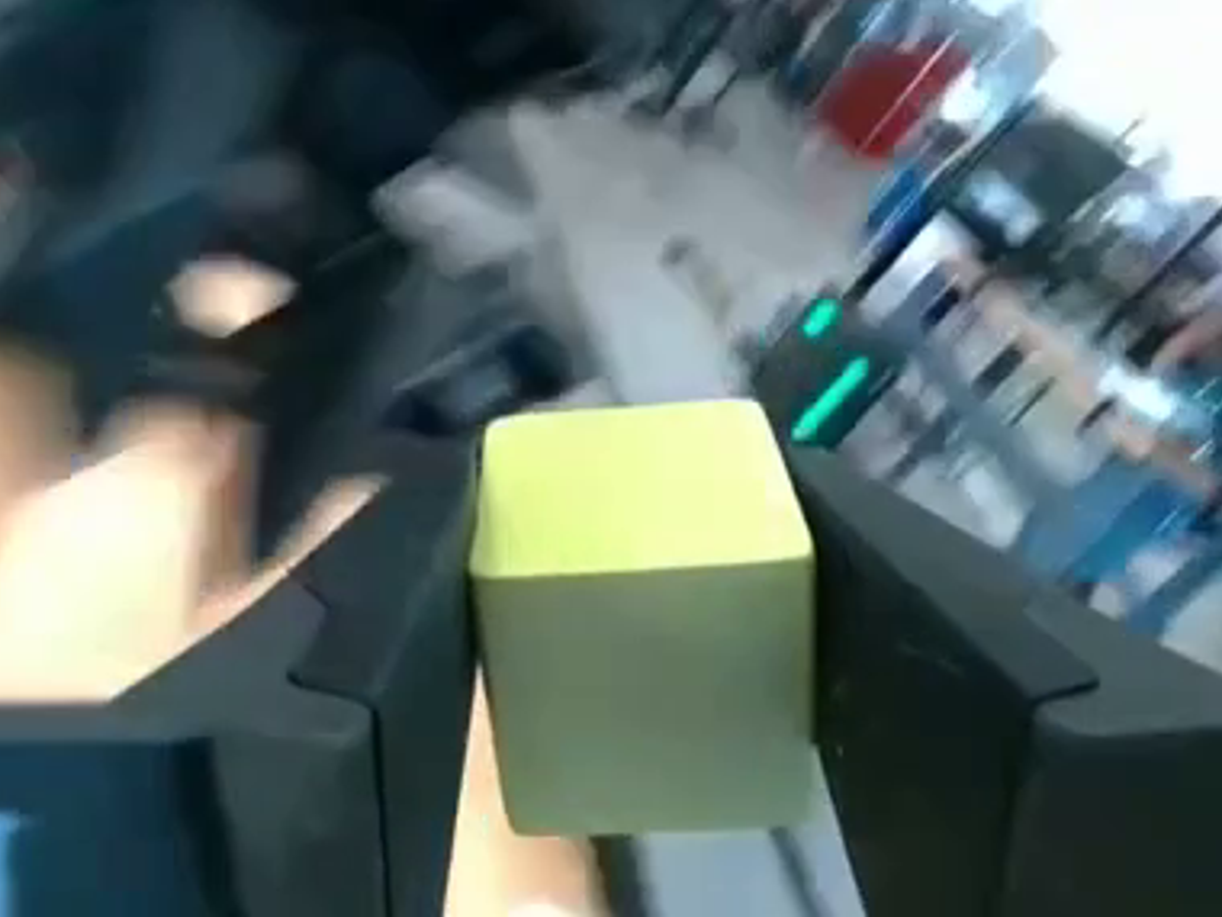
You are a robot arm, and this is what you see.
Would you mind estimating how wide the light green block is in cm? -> 2.8 cm
